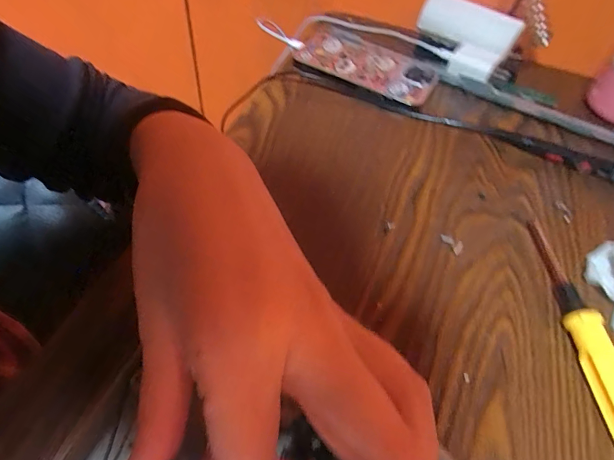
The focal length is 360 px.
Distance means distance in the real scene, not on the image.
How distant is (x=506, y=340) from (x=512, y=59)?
326mm

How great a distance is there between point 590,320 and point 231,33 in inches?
25.09

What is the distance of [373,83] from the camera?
1.215 feet

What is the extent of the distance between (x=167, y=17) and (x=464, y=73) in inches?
21.43

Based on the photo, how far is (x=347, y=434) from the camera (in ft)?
0.294

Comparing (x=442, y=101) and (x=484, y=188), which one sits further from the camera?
(x=442, y=101)

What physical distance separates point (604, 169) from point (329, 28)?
1.028ft

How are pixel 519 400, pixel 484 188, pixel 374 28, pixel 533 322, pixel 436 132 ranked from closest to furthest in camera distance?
1. pixel 519 400
2. pixel 533 322
3. pixel 484 188
4. pixel 436 132
5. pixel 374 28

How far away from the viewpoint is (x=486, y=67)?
0.353 m

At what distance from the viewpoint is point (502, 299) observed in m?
0.236

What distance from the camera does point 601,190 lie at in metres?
0.300

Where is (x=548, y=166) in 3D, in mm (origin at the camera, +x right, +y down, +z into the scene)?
(206, -54, 314)

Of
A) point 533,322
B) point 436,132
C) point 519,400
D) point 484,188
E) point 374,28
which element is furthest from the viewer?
point 374,28

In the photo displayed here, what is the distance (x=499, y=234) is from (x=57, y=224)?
569 mm

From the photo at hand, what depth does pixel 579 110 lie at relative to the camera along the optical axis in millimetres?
381

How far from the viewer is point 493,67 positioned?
343mm

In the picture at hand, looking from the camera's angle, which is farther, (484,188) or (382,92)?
(382,92)

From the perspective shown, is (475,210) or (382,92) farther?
(382,92)

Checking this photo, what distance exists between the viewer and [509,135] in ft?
1.078

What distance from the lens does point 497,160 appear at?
0.317 metres

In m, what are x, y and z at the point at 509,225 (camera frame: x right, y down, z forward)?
(0.151, -0.003, 0.272)

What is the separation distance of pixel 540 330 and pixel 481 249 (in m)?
0.062

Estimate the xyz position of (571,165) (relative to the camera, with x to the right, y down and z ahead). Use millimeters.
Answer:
(223, -54, 310)
